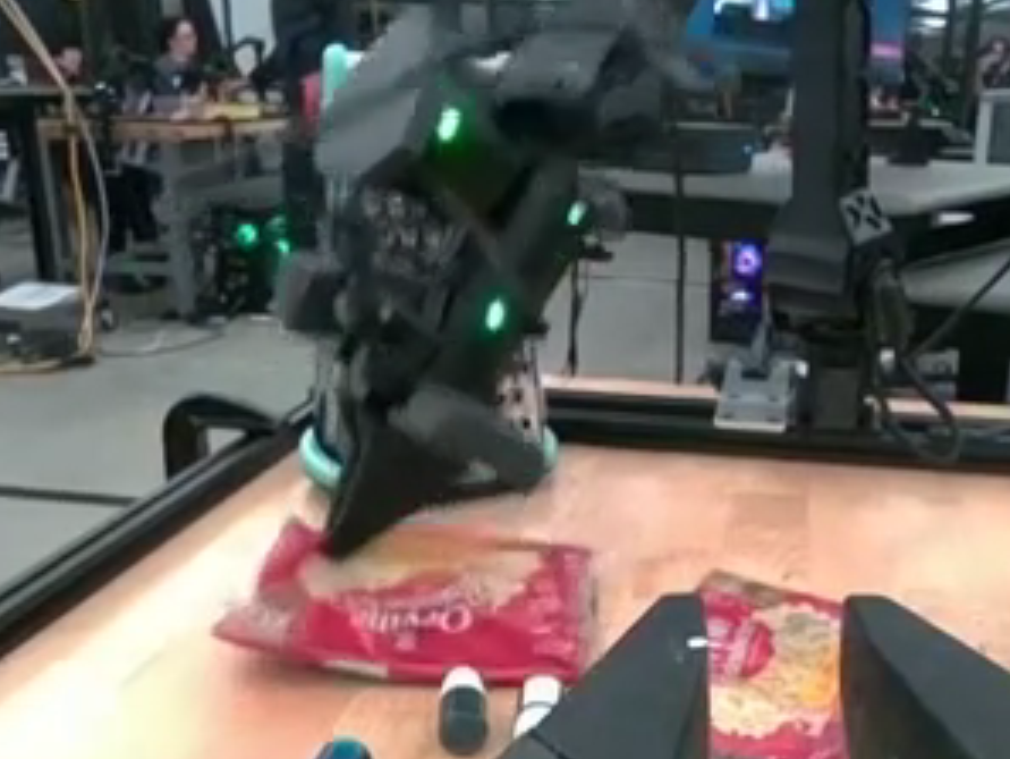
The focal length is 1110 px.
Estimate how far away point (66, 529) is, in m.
2.582
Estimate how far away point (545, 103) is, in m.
0.478
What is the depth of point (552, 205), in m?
0.495
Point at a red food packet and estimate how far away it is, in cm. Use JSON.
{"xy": [443, 600], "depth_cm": 50.5}
